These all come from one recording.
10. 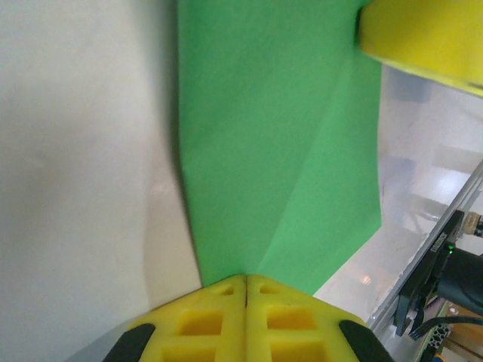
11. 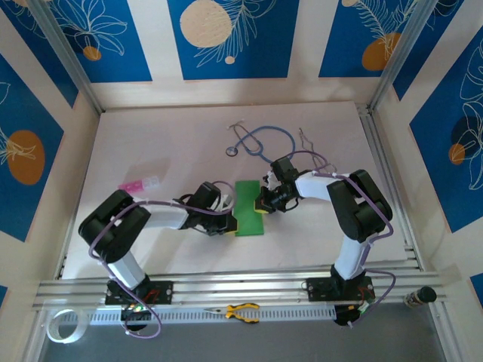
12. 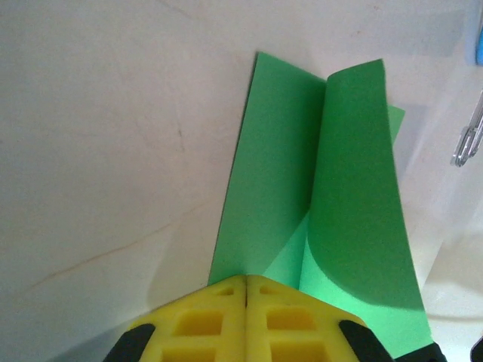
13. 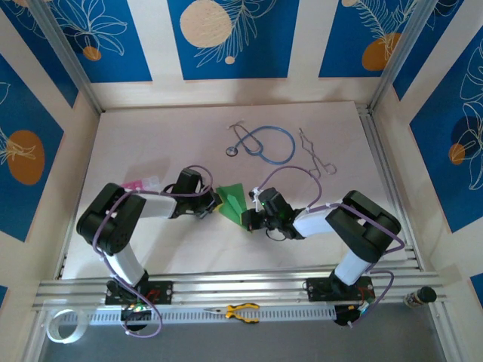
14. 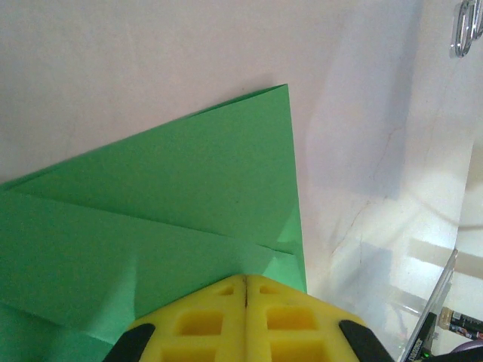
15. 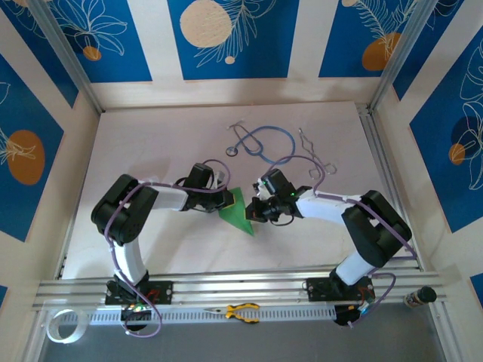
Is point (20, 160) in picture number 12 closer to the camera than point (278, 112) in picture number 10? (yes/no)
Yes
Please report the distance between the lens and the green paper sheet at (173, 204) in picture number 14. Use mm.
69 millimetres
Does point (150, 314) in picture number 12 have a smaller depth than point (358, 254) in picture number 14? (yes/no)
Yes
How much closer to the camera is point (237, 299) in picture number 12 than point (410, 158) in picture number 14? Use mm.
147 millimetres
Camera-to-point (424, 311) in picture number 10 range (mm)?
323 millimetres
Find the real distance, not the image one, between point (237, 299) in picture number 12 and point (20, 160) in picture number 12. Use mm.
55 millimetres
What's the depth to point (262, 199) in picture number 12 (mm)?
87 millimetres
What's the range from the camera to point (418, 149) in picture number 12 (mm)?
199 millimetres
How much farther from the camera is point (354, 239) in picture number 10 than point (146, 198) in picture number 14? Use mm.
87 millimetres
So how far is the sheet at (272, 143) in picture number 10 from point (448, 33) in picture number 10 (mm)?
54 millimetres
